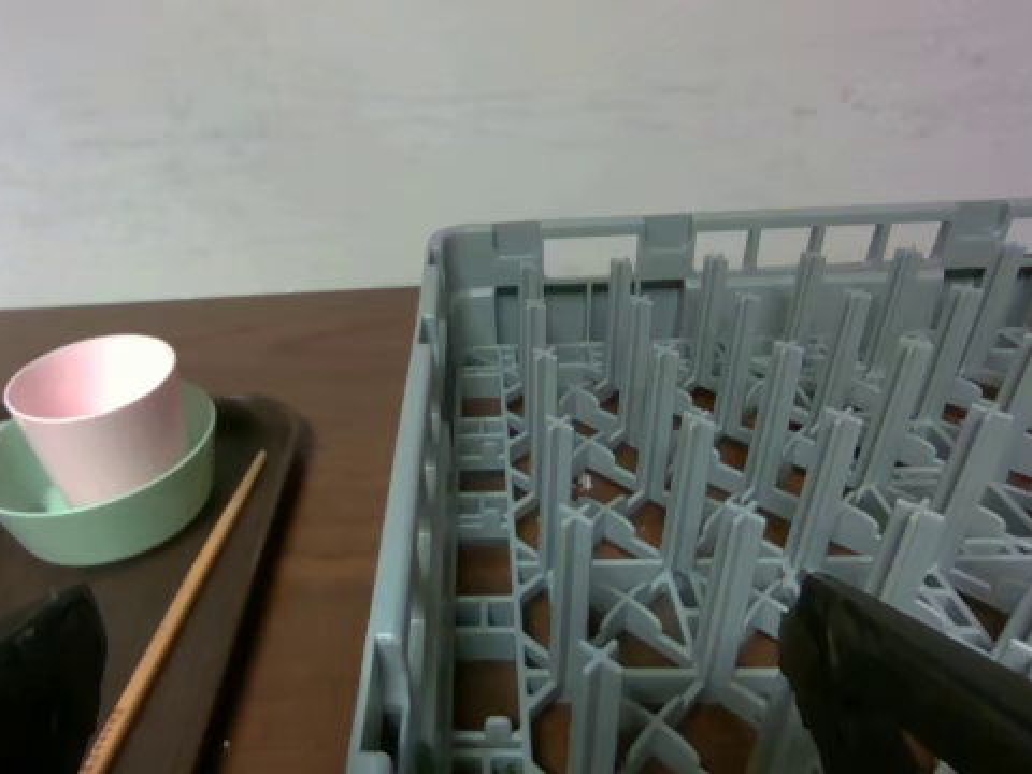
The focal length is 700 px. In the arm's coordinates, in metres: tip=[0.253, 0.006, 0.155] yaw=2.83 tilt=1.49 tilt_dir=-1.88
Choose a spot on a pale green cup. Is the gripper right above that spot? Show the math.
Pale green cup: pixel (106, 517)
Spot straight below the gripper: below the image
Offset right in the image ~ -0.159 m
Offset up in the image ~ 0.177 m
Image right, in the arm's axes = (cos(yaw), sin(yaw)) = (cos(2.83), sin(2.83)) = (-0.952, 0.307)
Image up, in the arm's axes = (-sin(yaw), cos(yaw)) = (-0.307, -0.952)
Move = offset right * image right + offset up * image up = -0.159 * (-0.952, 0.307) + 0.177 * (-0.307, -0.952) = (0.097, -0.217) m
Target = tip + move = (0.253, 0.006) + (0.097, -0.217) = (0.350, -0.211) m
Length of the move = sqrt(0.097**2 + (-0.217)**2) = 0.238 m
Lined up (within 0.02 m)? 0.238 >= 0.02, so no
